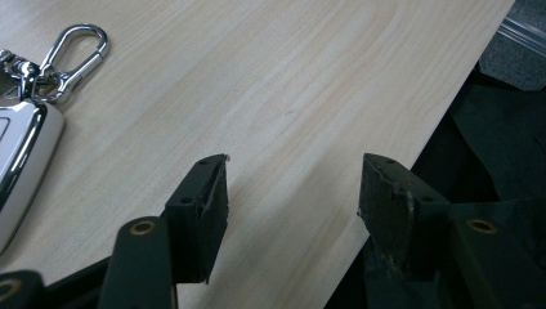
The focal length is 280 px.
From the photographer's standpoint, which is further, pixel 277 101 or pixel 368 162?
pixel 277 101

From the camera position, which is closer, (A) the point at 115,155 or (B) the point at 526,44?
(A) the point at 115,155

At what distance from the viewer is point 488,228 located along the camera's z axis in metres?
0.06

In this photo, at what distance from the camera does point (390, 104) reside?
135 mm

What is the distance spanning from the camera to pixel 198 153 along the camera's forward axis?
12.2 cm

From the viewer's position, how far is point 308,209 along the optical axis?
0.382 feet

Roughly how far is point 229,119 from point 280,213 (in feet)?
0.16

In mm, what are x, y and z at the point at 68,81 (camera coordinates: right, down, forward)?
(-92, -33, 125)

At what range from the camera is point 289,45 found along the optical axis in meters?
0.14

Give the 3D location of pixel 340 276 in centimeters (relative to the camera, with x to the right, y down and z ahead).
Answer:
(2.6, 4.7, 10.8)

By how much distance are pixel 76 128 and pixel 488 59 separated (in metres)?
1.33

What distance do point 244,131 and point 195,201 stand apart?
6.2 centimetres

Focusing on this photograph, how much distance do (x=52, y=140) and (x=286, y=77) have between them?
0.345 feet

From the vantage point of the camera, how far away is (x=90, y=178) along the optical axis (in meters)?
0.12

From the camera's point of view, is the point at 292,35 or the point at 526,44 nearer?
the point at 292,35

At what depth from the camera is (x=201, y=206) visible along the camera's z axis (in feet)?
0.23

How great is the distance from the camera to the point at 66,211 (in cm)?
11.1
